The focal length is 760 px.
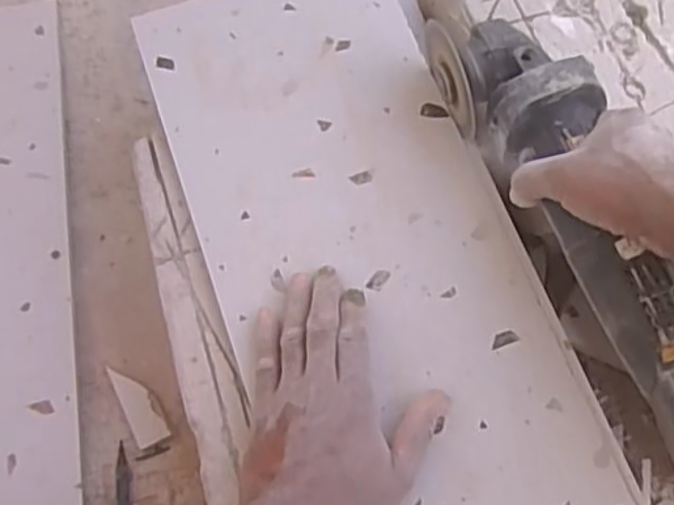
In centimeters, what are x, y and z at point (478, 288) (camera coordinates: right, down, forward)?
(9.4, 2.4, 50.1)

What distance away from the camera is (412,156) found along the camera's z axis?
536 mm

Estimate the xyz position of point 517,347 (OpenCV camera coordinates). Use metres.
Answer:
(0.116, 0.061, 0.484)

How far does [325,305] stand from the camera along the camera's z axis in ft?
1.55

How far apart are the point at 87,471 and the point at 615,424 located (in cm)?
39.5

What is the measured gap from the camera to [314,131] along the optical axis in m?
0.55

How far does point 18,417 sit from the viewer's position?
0.58m

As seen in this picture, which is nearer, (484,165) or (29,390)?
(484,165)

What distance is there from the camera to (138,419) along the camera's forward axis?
58.5 centimetres

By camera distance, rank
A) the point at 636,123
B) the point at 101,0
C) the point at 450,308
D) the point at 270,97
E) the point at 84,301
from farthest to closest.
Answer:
the point at 101,0, the point at 84,301, the point at 270,97, the point at 450,308, the point at 636,123

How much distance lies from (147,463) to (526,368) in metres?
0.29

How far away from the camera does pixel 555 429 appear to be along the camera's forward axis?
1.526ft

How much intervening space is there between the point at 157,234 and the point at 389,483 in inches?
9.29

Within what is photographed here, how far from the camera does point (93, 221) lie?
0.65m

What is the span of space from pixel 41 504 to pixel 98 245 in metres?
0.20

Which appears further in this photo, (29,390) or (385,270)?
(29,390)

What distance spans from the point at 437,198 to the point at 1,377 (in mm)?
351

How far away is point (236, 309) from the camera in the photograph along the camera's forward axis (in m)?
0.51

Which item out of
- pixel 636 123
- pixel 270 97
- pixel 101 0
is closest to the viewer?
pixel 636 123

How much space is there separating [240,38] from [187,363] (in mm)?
245

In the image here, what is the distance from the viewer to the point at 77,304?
0.62 meters

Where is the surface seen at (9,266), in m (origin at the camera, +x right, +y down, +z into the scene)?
(-0.258, 0.011, 0.618)

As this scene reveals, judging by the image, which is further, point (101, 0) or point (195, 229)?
point (101, 0)
